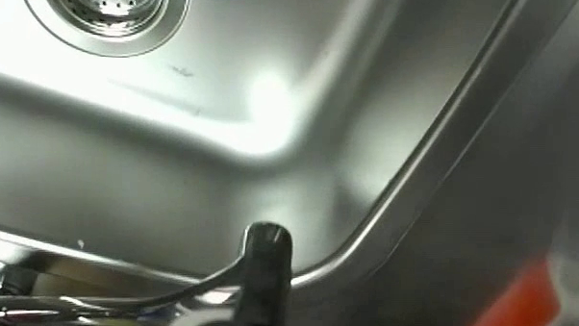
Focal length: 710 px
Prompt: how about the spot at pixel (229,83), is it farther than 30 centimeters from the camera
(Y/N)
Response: Y

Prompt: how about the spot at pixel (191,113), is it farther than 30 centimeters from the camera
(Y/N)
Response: Y

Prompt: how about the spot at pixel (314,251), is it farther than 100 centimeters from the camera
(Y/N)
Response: N

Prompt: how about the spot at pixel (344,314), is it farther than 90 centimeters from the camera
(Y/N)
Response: N

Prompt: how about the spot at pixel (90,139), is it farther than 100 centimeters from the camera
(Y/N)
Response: N

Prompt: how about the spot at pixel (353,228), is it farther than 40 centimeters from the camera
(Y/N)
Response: Y

